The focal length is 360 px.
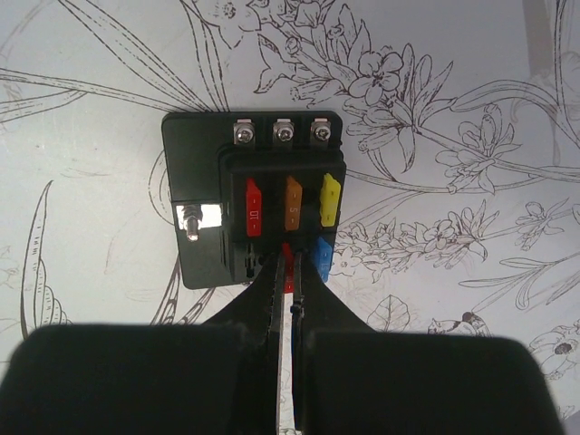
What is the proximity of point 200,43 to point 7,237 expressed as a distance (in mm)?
110

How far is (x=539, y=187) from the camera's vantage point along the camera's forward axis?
20.0 cm

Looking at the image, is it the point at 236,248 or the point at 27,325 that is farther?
the point at 27,325

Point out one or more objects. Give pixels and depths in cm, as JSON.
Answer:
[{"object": "fuse box", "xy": [199, 163], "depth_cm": 14.0}]

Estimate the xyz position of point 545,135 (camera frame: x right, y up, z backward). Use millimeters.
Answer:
(129, 43, -180)

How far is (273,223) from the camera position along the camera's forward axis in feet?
0.467

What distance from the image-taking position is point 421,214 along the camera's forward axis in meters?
0.190

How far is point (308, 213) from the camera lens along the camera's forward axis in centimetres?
14.4

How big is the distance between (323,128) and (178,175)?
0.060m

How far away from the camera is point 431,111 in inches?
6.20

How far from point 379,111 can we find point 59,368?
14.6 cm

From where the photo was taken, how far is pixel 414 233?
19.6 centimetres

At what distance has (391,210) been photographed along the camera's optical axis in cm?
18.3

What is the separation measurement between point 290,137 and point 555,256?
0.699 ft

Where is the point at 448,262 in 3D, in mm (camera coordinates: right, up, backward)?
(95, -26, -216)

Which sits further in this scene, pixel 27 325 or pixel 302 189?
pixel 27 325

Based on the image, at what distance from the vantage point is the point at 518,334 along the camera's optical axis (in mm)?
288

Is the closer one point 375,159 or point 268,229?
point 268,229
